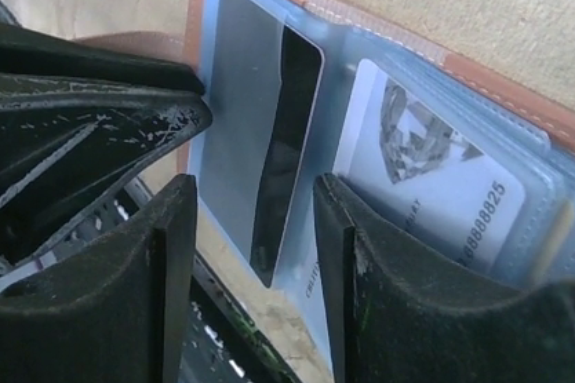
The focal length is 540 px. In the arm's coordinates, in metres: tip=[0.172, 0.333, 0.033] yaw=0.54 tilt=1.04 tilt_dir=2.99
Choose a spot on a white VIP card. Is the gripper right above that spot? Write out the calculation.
White VIP card: pixel (418, 171)
Where the gripper would land: (286, 175)
Error right in the picture ≈ 0.045 m
Error up in the picture ≈ 0.016 m
Picture right, in the arm's axes = (cos(yaw), sin(yaw)) = (cos(0.54), sin(0.54)) = (0.858, 0.514)
Picture up, in the arm's axes = (-sin(yaw), cos(yaw)) = (-0.514, 0.858)
Move = error right × picture right + error up × picture up = 0.045 × (0.858, 0.514) + 0.016 × (-0.514, 0.858) = (0.030, 0.037) m
Target = tip + move = (0.172, 0.333) + (0.030, 0.037) = (0.202, 0.370) m
Distance to move = √(0.030² + 0.037²) = 0.048 m
Lined up (within 0.02 m)? 0.048 ≥ 0.02, so no
